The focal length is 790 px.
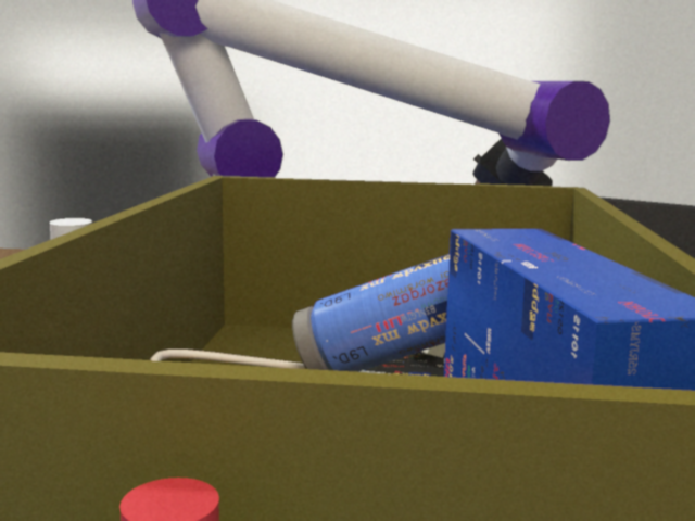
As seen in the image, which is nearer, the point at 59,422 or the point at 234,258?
the point at 59,422

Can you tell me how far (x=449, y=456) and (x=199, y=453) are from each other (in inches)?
3.42

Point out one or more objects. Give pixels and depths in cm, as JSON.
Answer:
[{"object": "jar", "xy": [376, 320], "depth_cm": 55.9}]

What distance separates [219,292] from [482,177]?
421mm

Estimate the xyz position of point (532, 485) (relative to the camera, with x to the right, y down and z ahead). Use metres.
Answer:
(0.062, 0.076, 0.265)

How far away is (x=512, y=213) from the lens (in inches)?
32.65

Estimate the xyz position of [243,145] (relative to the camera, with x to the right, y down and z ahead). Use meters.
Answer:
(-0.130, -0.143, 0.982)

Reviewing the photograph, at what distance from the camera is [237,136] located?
97.6cm

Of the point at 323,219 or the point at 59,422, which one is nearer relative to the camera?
the point at 59,422

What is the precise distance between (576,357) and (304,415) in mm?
126

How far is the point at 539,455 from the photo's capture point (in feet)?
0.861

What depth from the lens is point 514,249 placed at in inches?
17.61

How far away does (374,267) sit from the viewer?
85.8cm

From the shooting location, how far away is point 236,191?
857 mm

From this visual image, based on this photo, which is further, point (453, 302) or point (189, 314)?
point (189, 314)

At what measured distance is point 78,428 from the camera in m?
0.279

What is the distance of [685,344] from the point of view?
0.318 m

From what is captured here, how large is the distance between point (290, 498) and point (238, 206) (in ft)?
2.000
